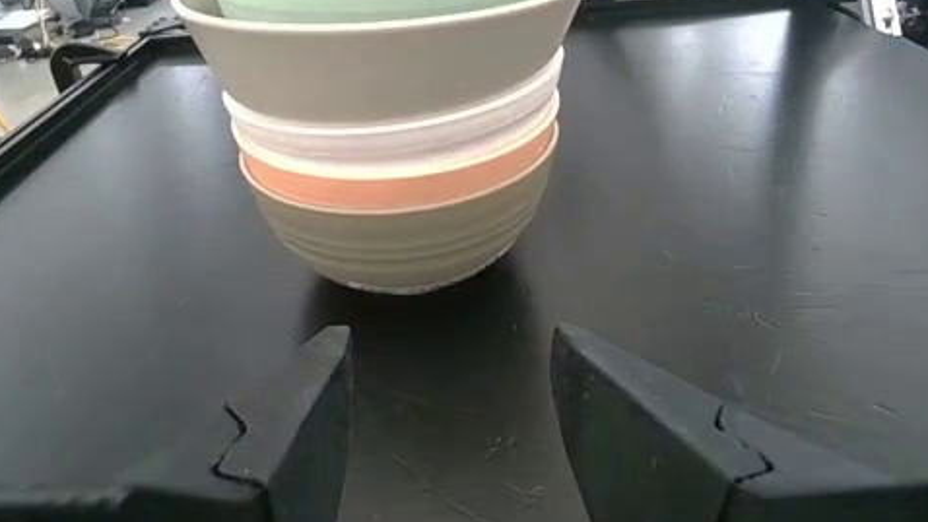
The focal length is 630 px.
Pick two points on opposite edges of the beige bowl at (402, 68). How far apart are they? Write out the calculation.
Actual span: about 13.3 cm
Edges: (205, 54), (564, 35)
Span in the image = sqrt((564 - 205)^2 + (54 - 35)^2) = 360 px
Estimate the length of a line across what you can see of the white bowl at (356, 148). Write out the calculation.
Actual span: about 13.4 cm
Edges: (239, 143), (557, 101)
Span in the image = sqrt((557 - 239)^2 + (143 - 101)^2) = 321 px
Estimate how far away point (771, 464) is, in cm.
6.0
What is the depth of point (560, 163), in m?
0.42
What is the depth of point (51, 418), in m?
0.28
